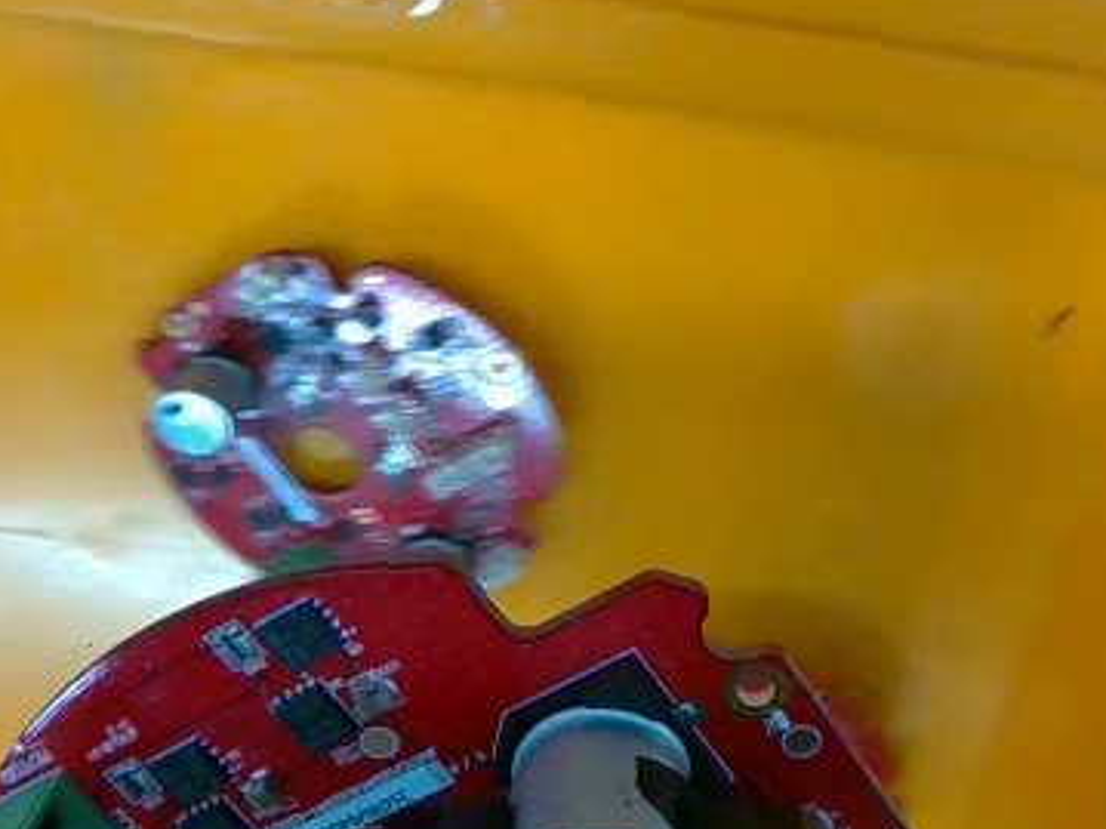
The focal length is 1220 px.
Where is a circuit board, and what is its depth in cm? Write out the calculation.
Position in the image: (281, 408)
Edge pixels: (154, 399), (556, 433)
Span in the image = sqrt((556 - 154)^2 + (433 - 399)^2) = 403 px
Physical span ≈ 8.2 cm
Distance from the camera = focal length * physical span / span in the image = 1220 * 8.2 / 403 = 24.8 cm
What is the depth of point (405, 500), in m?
0.268
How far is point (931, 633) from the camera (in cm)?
29.5
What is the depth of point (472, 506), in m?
0.266
